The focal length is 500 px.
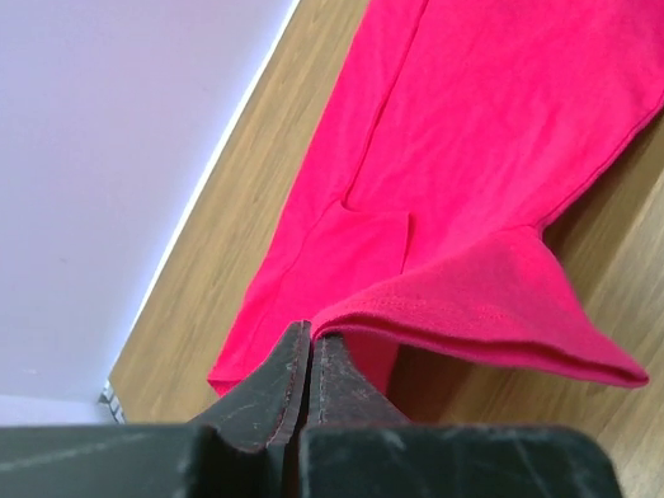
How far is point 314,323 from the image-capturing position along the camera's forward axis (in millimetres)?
137

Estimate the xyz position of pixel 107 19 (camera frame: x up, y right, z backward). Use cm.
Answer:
(27.7, -27.2, -61.4)

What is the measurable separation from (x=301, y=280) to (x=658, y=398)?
32.7 cm

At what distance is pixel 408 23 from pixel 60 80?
0.41 metres

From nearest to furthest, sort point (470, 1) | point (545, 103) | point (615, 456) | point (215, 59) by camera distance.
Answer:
point (615, 456), point (545, 103), point (470, 1), point (215, 59)

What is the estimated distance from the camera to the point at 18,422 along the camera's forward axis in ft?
2.14

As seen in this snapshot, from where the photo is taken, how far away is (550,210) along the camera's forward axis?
35.2 cm

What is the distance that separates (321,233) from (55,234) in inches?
15.23

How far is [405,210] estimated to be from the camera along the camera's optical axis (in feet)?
1.51

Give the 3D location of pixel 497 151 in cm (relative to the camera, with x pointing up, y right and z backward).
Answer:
(8.0, 13.7, -41.5)

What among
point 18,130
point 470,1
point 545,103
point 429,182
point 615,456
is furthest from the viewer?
point 18,130

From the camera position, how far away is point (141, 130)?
2.240 feet

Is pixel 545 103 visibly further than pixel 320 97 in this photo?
No

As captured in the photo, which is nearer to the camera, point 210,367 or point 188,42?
point 210,367

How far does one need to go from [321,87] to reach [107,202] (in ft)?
1.10

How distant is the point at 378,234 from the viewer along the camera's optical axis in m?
0.46

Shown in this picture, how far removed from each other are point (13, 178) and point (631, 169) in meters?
0.66

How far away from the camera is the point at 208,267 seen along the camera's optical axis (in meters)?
0.66

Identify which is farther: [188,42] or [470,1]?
[188,42]

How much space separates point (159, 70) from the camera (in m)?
0.67

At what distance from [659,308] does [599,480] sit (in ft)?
1.08

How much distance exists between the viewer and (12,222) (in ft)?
2.06

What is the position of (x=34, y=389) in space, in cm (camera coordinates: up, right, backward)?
(-20.6, -43.7, -71.7)
